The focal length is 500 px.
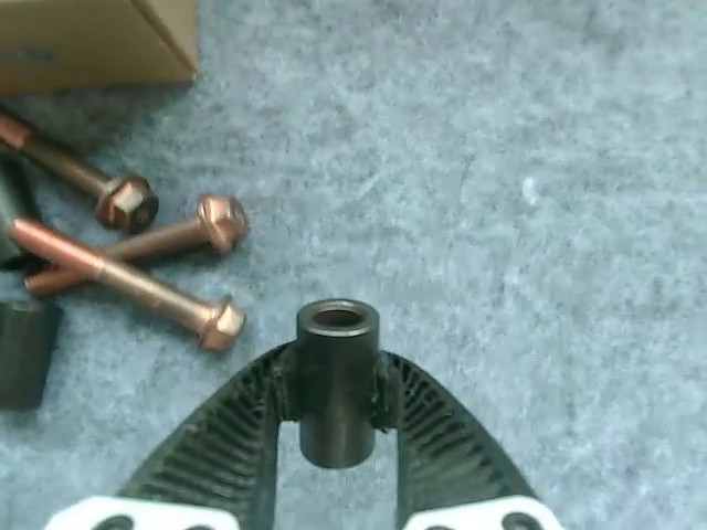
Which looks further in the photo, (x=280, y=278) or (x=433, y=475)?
(x=280, y=278)

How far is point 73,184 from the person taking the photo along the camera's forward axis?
16.3cm

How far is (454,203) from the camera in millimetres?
167

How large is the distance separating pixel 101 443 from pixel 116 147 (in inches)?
3.91

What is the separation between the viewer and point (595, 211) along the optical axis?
0.166 m

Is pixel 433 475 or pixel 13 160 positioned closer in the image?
pixel 433 475

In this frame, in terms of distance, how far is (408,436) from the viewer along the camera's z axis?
0.094 metres

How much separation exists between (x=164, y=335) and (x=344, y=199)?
0.075 m

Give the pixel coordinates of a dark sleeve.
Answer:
(337, 331)

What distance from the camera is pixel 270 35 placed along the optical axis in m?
0.174

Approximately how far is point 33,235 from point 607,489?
19.5 centimetres

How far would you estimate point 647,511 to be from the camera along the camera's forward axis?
0.159 meters

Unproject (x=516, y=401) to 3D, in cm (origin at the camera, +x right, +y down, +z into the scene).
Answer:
(4.9, 4.4, 16.2)

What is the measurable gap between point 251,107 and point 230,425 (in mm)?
116

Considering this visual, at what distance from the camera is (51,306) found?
160mm

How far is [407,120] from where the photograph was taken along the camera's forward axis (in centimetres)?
17.0

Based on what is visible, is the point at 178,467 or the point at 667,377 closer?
the point at 178,467

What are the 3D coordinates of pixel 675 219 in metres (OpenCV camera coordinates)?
(0.102, -0.015, 0.166)
